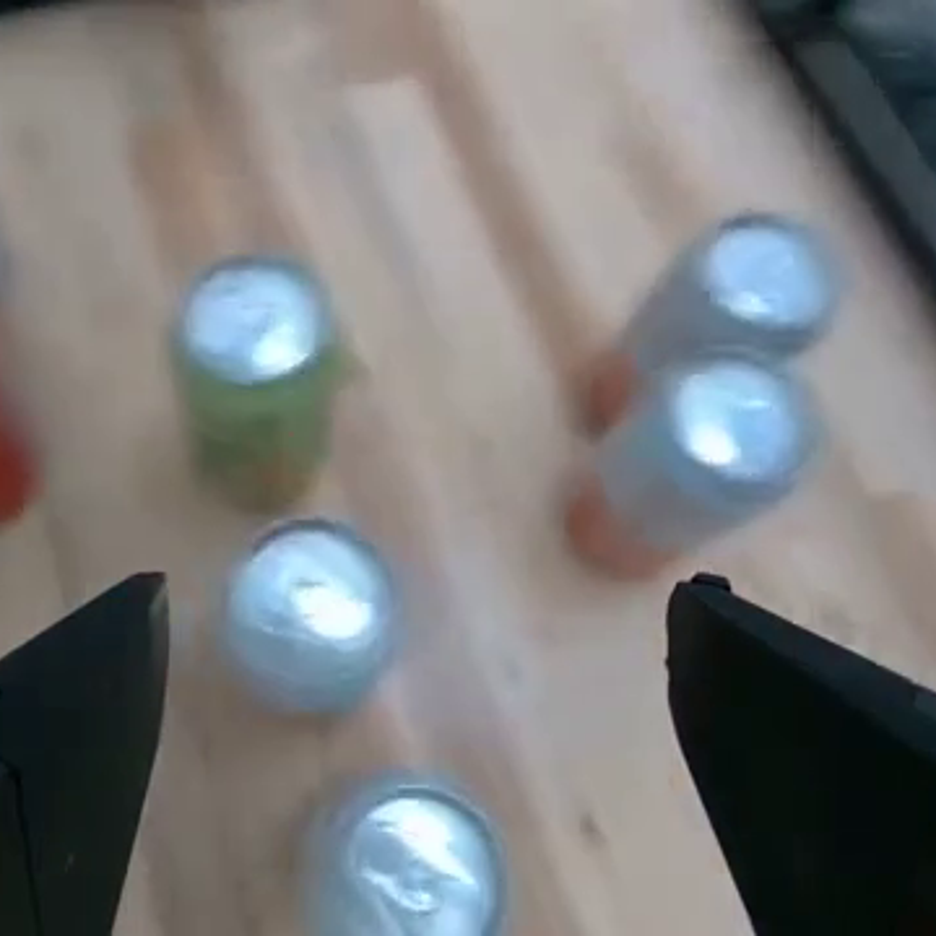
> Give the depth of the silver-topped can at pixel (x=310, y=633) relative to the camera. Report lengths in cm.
26.5 centimetres
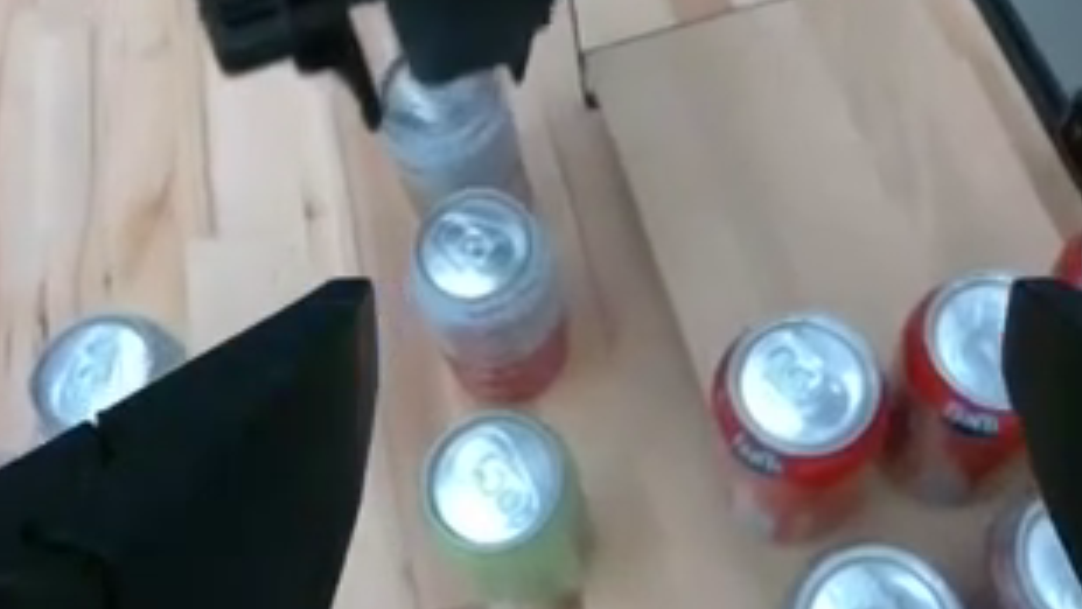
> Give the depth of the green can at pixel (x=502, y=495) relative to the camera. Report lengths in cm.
43.6 centimetres
